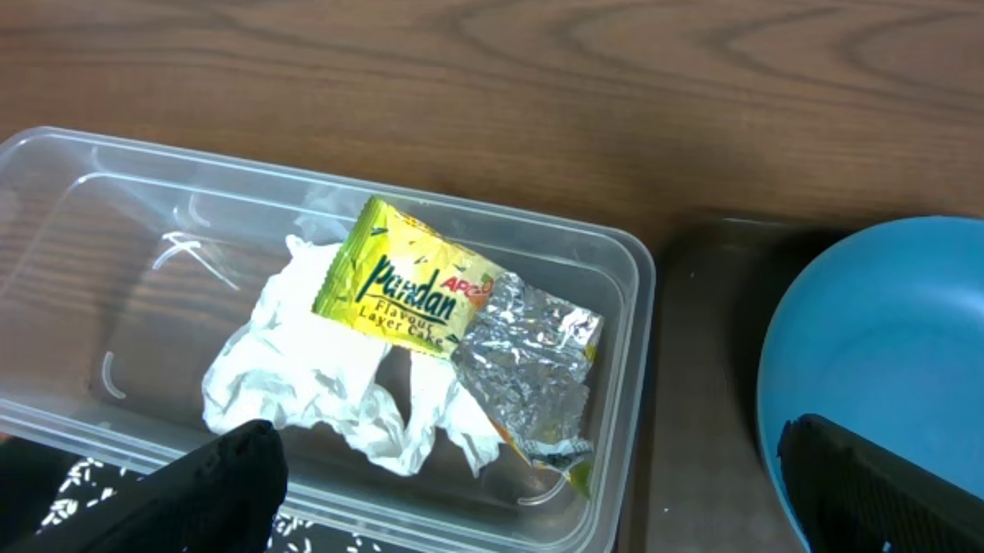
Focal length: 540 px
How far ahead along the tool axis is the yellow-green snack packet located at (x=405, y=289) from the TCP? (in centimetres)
~13.9 cm
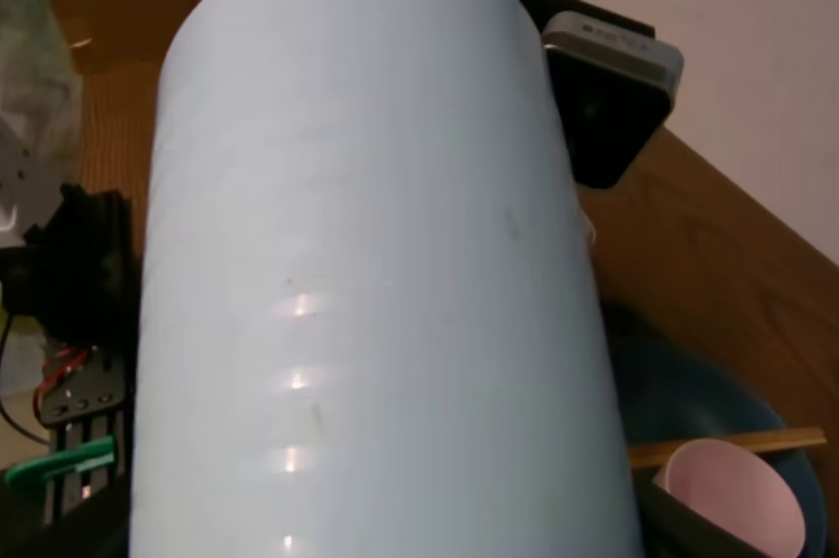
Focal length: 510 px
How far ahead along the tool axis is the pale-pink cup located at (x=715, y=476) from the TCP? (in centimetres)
~17.6 cm
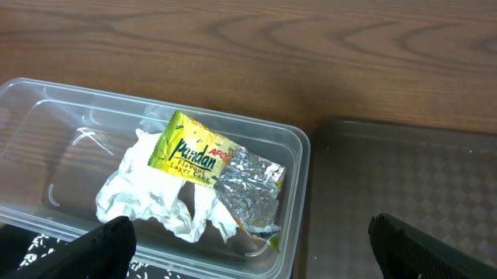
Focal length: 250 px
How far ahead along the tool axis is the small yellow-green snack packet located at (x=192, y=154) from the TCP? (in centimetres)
~13.9 cm
